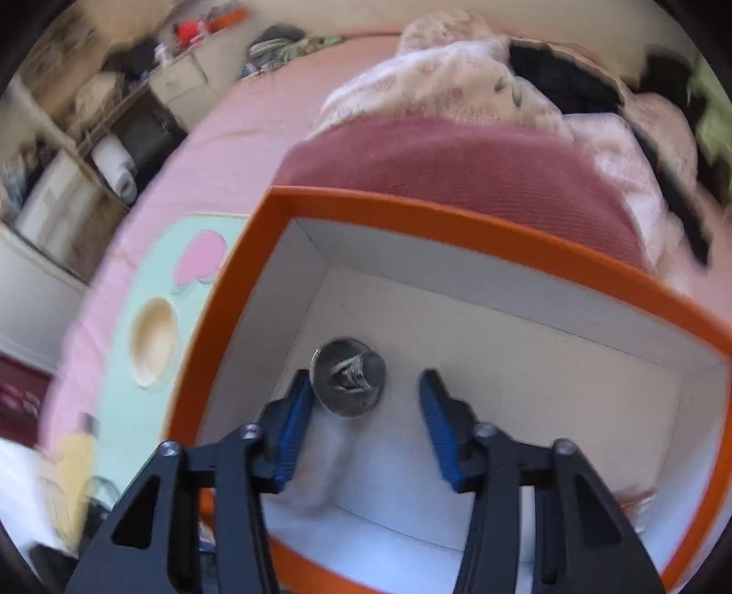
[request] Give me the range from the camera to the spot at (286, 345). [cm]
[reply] 14.2
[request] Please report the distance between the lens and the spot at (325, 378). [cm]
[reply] 11.7
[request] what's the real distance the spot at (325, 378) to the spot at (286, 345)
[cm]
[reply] 3.7
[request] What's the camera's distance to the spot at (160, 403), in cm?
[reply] 17.2
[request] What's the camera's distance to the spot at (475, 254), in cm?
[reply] 10.0
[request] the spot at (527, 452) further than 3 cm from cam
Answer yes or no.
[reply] Yes.
